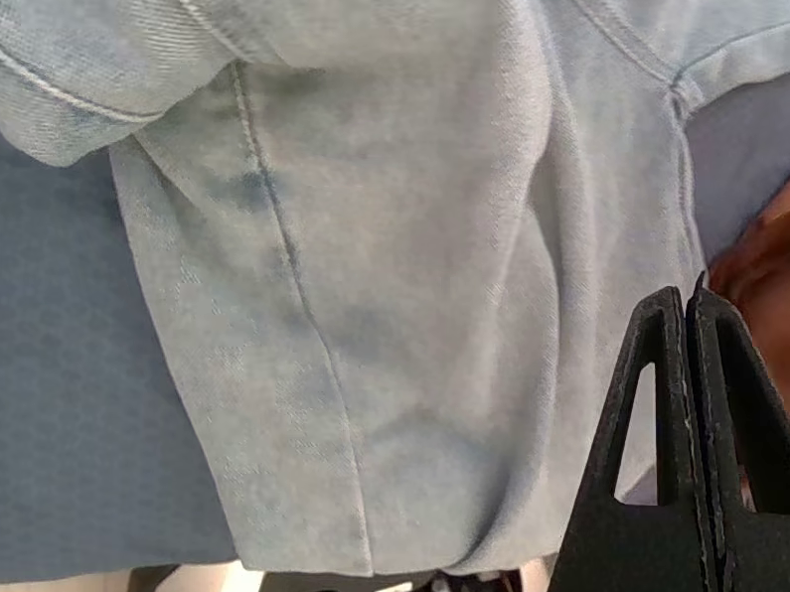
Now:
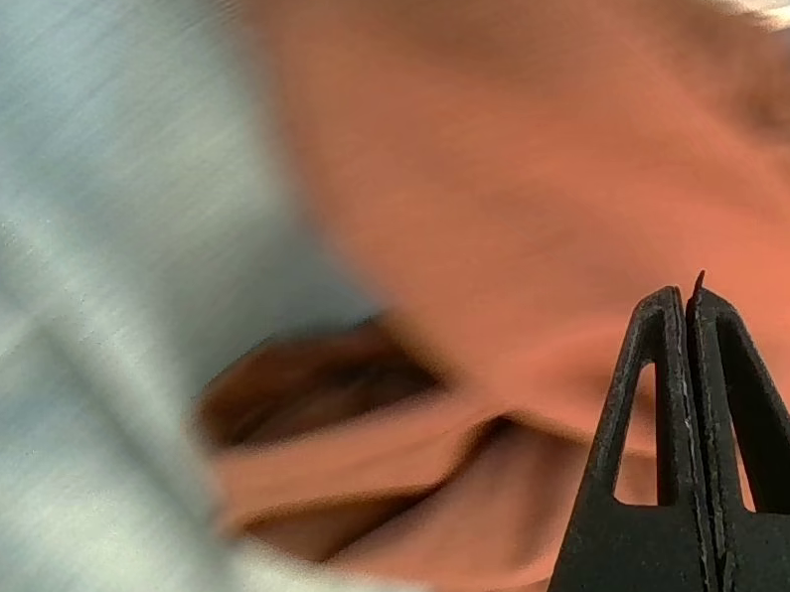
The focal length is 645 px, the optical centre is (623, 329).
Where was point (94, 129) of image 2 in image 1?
[572, 73]
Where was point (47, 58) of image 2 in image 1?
[564, 40]
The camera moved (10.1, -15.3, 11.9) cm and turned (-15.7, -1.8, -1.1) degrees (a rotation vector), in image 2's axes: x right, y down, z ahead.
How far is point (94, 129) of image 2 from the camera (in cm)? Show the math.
In image 1: (572, 73)
Lens distortion: small
With the camera's turn undone = (572, 73) rotated by (15.7, 1.8, 1.1) degrees = (593, -163)
Parallax in x = 593 - 94 = 499 px
Pixels from centre = 593 - 623 = -30 px
Depth = (focal length * move right - pixels from centre * move ahead) / parallax = (645 * 10.1 - (-30) * 11.9) / 499 = (6514.5 - (-357)) / 499 = 6871.5 / 499 = 13.8 cm
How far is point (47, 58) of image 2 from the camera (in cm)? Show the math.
In image 1: (564, 40)
Lens distortion: small
With the camera's turn undone = (564, 40) rotated by (15.7, 1.8, 1.1) degrees = (584, -209)
Parallax in x = 584 - 47 = 537 px
Pixels from centre = 584 - 623 = -39 px
Depth = (focal length * move right - pixels from centre * move ahead) / parallax = (645 * 10.1 - (-39) * 11.9) / 537 = (6514.5 - (-464.1)) / 537 = 6978.6 / 537 = 13.0 cm
